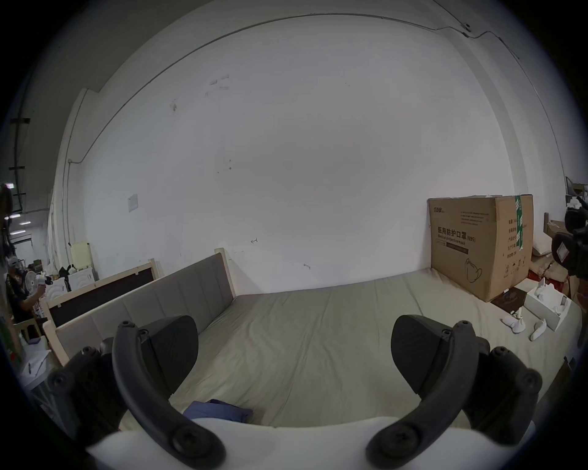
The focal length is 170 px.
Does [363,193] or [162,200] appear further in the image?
[162,200]

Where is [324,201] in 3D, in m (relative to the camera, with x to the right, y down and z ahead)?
(0.188, -0.215, 1.077)

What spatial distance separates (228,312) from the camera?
976 mm

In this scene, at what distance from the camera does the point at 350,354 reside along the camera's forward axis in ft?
1.669

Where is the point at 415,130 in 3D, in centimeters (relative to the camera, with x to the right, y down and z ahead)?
(86.7, -75.9, 90.2)

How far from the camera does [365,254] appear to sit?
42.61 inches

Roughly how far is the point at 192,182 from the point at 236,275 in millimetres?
819

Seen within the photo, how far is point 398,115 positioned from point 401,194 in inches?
23.47

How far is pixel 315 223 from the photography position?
1104 mm

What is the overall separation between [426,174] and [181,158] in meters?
1.902

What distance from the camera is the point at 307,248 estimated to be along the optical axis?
1132mm

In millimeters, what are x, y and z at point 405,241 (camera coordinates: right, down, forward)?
(754, 37, 1033)

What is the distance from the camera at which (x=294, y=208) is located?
3.642 ft

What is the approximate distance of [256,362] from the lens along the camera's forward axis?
54.0 cm

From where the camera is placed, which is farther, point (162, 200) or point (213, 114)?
point (162, 200)

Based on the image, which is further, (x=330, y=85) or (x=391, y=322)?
(x=330, y=85)

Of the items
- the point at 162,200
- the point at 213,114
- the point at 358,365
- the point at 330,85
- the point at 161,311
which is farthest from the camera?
the point at 162,200

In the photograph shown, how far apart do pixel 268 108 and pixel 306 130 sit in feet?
1.121

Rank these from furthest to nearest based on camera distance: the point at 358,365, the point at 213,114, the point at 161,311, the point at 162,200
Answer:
1. the point at 162,200
2. the point at 213,114
3. the point at 161,311
4. the point at 358,365

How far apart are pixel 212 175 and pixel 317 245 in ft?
3.015

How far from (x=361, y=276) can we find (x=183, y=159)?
1.661 metres

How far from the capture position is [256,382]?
43.8cm

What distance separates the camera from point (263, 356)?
1.876 feet
